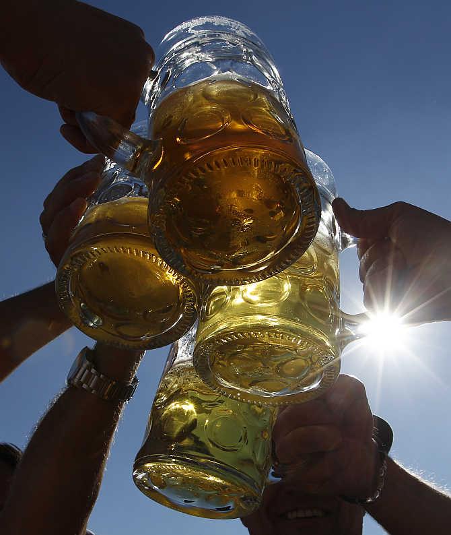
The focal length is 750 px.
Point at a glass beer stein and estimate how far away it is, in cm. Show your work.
Location: (217, 156)
Edge pixels: (185, 23), (250, 281)
Apparent size = sqrt((250 - 185)^2 + (281 - 23)^2) = 266 px
Actual size ≈ 16.8 cm
Distance = focal length * actual size / apparent size = 750 * 16.8 / 266 = 47.4 cm
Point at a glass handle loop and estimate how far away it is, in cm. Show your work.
Location: (120, 143)
Edge pixels: (75, 115), (156, 165)
Apparent size = sqrt((156 - 75)^2 + (165 - 115)^2) = 95 px
Actual size ≈ 6.0 cm
Distance = focal length * actual size / apparent size = 750 * 6.0 / 95 = 47.4 cm
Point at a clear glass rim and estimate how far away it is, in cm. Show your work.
Location: (217, 23)
Edge pixels: (170, 29), (260, 39)
Apparent size = sqrt((260 - 170)^2 + (39 - 29)^2) = 91 px
Actual size ≈ 7.6 cm
Distance = focal length * actual size / apparent size = 750 * 7.6 / 91 = 62.6 cm
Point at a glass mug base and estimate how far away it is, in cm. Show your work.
Location: (235, 215)
Edge pixels: (153, 236), (318, 196)
Apparent size = sqrt((318 - 153)^2 + (236 - 196)^2) = 170 px
Actual size ≈ 10.6 cm
Distance = focal length * actual size / apparent size = 750 * 10.6 / 170 = 46.8 cm
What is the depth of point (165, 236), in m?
0.466
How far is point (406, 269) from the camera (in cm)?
66.3
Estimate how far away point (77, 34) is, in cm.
47.9
